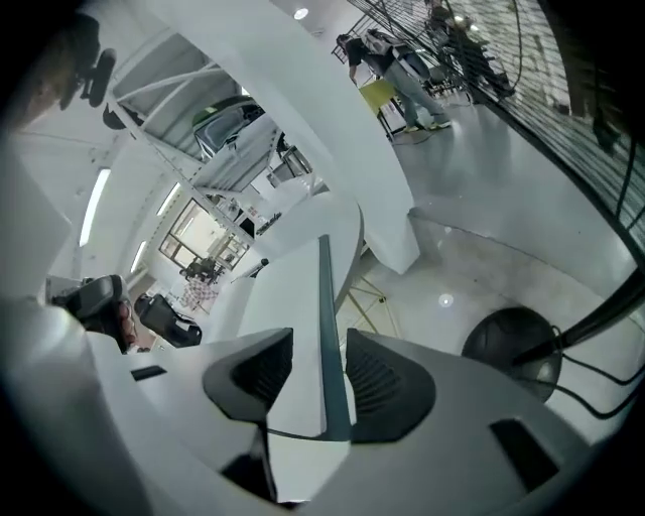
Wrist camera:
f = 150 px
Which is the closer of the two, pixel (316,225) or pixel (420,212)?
Pixel (316,225).

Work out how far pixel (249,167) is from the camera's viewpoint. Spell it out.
One thousand one hundred seventy-six millimetres.

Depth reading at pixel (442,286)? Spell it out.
Five hundred eighty-nine millimetres.

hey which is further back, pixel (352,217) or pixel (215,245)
Pixel (215,245).

